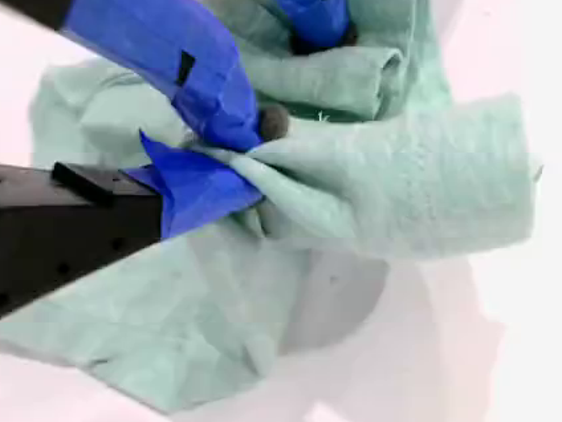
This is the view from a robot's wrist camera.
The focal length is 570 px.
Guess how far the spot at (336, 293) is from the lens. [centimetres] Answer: 20.4 centimetres.
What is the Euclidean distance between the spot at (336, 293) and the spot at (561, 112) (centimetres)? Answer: 10.5 centimetres.
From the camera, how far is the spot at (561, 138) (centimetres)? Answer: 18.9 centimetres.
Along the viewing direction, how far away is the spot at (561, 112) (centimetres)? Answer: 19.2 centimetres.
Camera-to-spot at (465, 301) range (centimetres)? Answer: 18.3 centimetres.
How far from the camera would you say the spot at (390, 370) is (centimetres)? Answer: 18.7 centimetres.
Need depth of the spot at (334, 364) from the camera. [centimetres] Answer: 19.5 centimetres.
